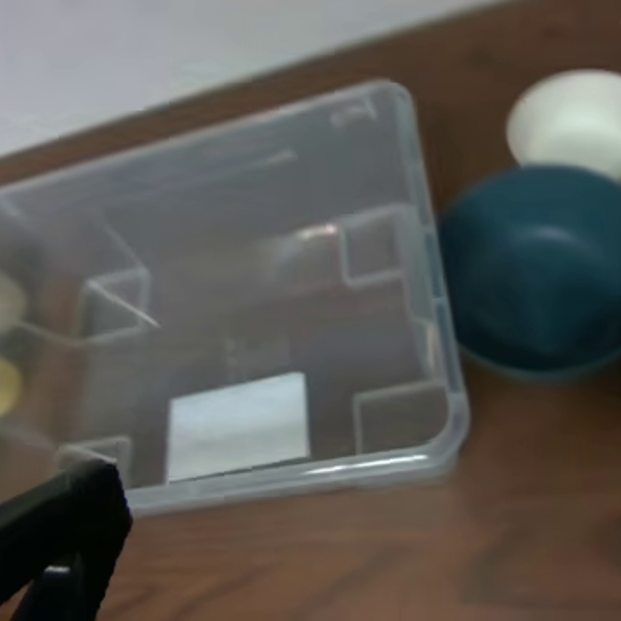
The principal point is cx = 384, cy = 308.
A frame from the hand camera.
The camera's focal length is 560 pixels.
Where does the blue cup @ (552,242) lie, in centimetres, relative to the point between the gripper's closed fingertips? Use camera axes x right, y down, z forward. (13.8, -8.9, 36.5)
